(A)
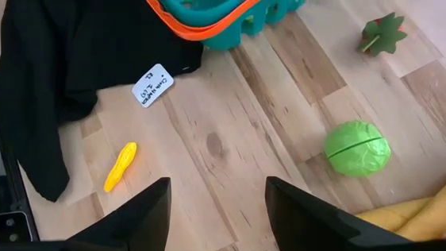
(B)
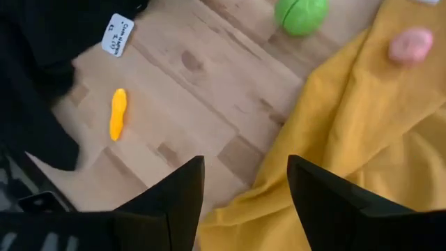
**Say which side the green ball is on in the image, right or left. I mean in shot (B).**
Right.

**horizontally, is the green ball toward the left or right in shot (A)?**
Right.

